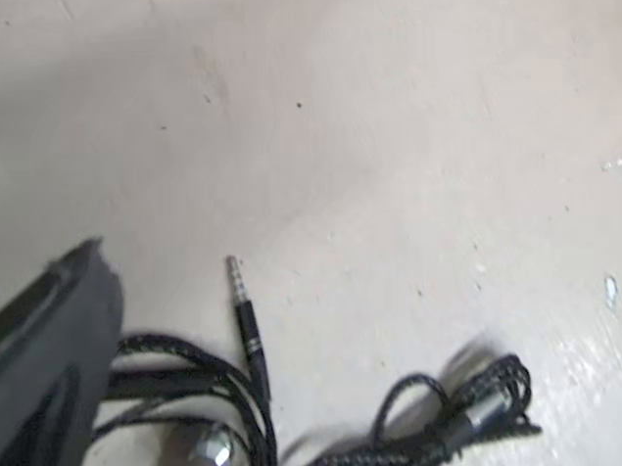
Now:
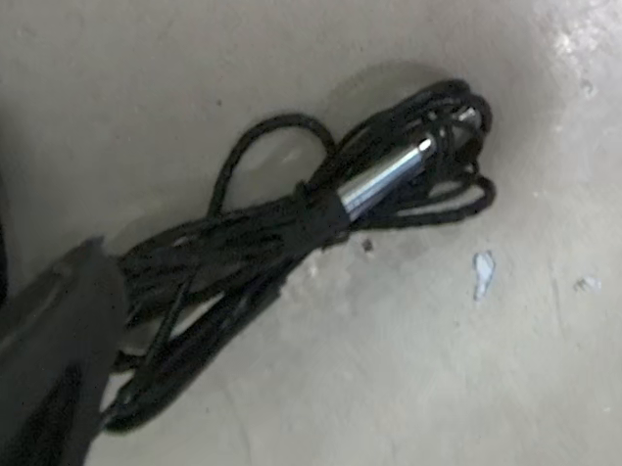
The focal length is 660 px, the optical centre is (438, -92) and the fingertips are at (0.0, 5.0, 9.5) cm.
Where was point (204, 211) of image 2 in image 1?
[370, 439]
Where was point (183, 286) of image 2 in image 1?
out of view
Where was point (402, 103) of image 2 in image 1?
[485, 369]
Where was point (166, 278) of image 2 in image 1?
out of view
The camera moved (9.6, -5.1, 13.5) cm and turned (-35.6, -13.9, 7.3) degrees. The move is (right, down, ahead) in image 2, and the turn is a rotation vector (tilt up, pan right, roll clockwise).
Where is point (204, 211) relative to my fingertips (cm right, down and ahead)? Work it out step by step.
Same point in image 1: (370, 439)
Lens distortion: small
With the camera's turn undone = (370, 439) rotated by (35.6, 13.9, -7.3) degrees = (563, -59)
Disparity in x = 563 - 204 = 359 px
Pixels from centre = 563 - 438 = 125 px
Depth = (focal length * move right - pixels from centre * move ahead) / disparity = (660 * 9.6 - 125 * 13.5) / 359 = (6336 - 1687.5) / 359 = 4648.5 / 359 = 12.9 cm
Right of the camera: about -4.6 cm
Down from the camera: about 5.6 cm
Offset = (right, down, depth) - fingertips = (-4.6, 5.6, 12.9) - (0.0, 5.0, 9.5) = (-4.6, 0.6, 3.4) cm
Would closing now pinch that exact spot? no
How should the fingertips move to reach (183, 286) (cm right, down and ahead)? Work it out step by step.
Same point in image 1: out of view, so can't triangulate
Depth: about 12.4 cm
Right of the camera: about -4.8 cm
Down from the camera: about 6.7 cm
Offset = (right, down, depth) - fingertips = (-4.8, 6.7, 12.4) - (0.0, 5.0, 9.5) = (-4.8, 1.7, 2.9) cm
Would closing now pinch that exact spot? no
